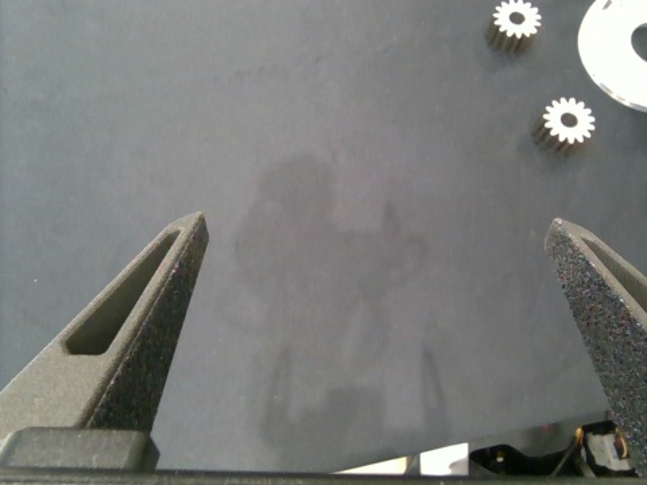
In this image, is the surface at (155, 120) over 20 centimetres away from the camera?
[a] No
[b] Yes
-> [b] Yes
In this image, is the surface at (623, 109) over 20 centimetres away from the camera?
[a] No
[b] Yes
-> [b] Yes
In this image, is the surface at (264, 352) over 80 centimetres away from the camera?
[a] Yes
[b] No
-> [b] No
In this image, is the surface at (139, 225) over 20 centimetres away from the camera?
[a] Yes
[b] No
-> [a] Yes
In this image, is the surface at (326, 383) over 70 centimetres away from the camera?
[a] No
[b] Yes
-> [a] No
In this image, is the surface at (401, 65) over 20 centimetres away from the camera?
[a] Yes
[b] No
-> [a] Yes
